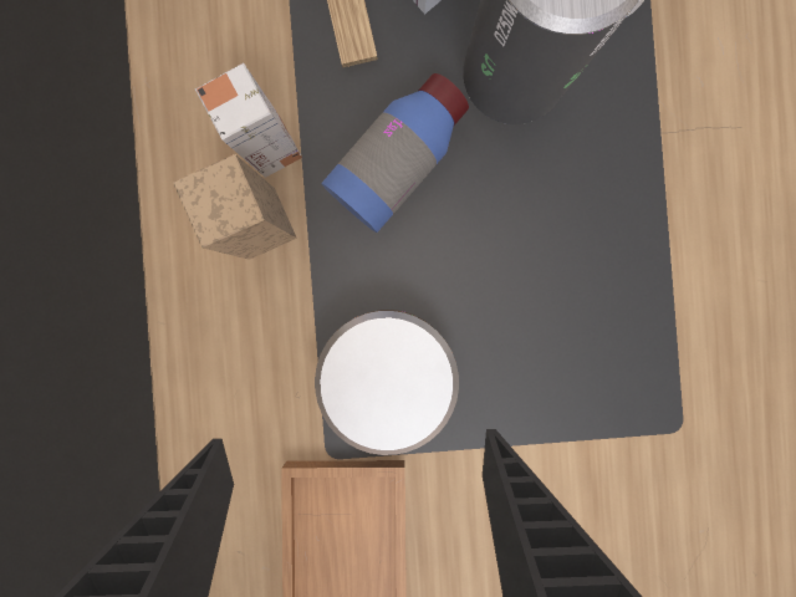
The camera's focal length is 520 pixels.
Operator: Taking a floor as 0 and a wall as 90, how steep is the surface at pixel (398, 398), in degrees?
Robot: 0 degrees.
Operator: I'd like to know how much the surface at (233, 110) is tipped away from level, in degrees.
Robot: 0 degrees.
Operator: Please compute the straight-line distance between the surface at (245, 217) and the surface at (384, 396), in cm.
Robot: 12.6 centimeters.
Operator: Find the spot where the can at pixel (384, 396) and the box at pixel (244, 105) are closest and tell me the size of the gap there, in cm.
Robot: 10.8 centimeters.
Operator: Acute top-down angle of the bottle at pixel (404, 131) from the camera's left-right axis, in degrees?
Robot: 49 degrees.
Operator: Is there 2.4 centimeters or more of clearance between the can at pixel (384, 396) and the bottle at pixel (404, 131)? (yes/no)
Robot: Yes.
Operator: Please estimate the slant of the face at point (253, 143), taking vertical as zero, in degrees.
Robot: 0 degrees.
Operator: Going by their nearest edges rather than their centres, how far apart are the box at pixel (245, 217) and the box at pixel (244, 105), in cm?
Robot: 0.8 centimeters.
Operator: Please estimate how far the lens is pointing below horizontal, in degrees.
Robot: 90 degrees.
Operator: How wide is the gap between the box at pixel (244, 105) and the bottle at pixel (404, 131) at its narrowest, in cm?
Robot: 2.6 centimeters.
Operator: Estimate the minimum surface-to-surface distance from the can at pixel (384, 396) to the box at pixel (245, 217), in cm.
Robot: 6.4 centimeters.
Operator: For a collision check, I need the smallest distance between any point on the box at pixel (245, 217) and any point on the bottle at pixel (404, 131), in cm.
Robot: 3.0 centimeters.
